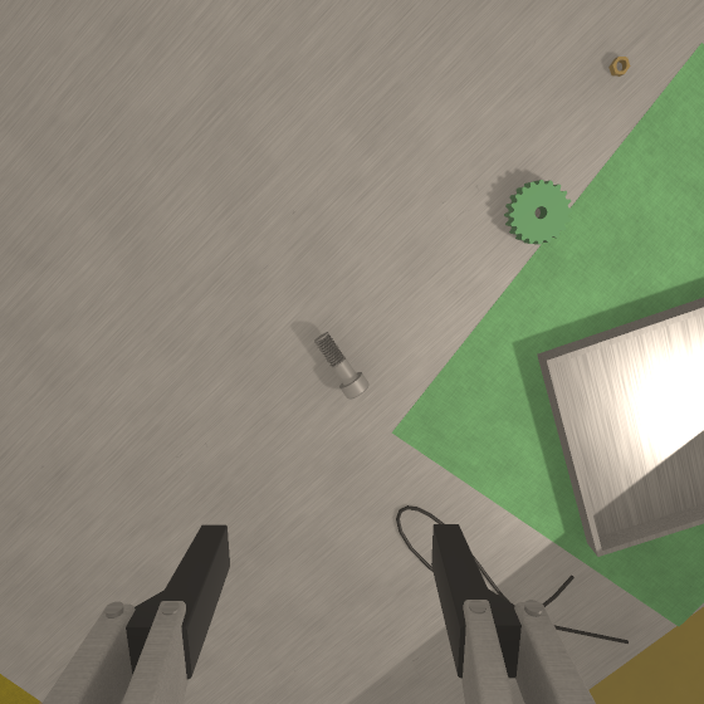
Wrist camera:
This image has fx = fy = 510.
* **farthest of point x=136, y=40 and the tray @ x=632, y=426:** The tray @ x=632, y=426
* **the bolt @ x=342, y=367 camera range:** 46 cm
* **the gear @ x=548, y=208 distance from the tray @ x=632, y=426:** 23 cm
* **the nut @ x=622, y=62 z-depth:** 42 cm
* **deeper object, point x=211, y=112 vs point x=347, y=435:** Point x=347, y=435
* **depth reading for the gear @ x=548, y=208:** 43 cm
* **point x=84, y=14 vs point x=353, y=656 nearer camera:** Point x=84, y=14
* **point x=62, y=32 observed depth:** 40 cm
